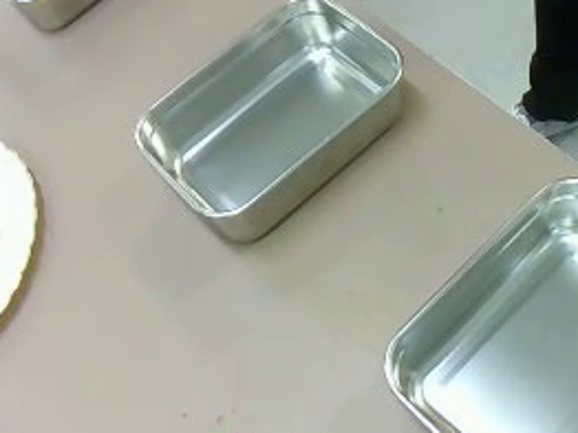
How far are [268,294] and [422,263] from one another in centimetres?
11.0

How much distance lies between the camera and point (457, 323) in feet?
1.62

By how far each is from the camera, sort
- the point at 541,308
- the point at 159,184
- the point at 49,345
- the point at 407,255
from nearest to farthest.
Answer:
1. the point at 541,308
2. the point at 407,255
3. the point at 49,345
4. the point at 159,184

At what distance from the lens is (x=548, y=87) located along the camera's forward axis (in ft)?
4.81

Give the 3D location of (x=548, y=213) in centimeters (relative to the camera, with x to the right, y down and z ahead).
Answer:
(16.6, -0.2, 49.3)

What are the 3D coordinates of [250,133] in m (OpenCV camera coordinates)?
(-0.031, -0.065, 0.630)

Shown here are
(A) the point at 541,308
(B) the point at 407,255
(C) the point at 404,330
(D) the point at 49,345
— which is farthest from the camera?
(D) the point at 49,345

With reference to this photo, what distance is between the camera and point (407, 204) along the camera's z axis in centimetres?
56.4

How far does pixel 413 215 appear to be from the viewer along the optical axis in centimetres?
55.9

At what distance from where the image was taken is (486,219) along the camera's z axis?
0.54 meters

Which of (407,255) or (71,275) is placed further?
(71,275)

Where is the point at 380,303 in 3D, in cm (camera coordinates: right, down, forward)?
(6.1, 5.9, 53.2)

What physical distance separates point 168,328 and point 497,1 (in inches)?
60.93

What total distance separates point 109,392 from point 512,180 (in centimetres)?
32.6

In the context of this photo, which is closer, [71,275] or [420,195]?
[420,195]

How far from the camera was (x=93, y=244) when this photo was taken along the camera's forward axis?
2.026 ft

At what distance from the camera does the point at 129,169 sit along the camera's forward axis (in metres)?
0.65

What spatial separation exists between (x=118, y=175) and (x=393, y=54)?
0.799ft

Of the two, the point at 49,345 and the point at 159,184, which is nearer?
the point at 49,345

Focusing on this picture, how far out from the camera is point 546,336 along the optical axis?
0.49 metres

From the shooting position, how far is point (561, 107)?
4.914 feet

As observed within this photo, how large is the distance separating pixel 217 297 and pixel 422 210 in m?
0.16

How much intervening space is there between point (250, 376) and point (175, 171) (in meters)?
0.18
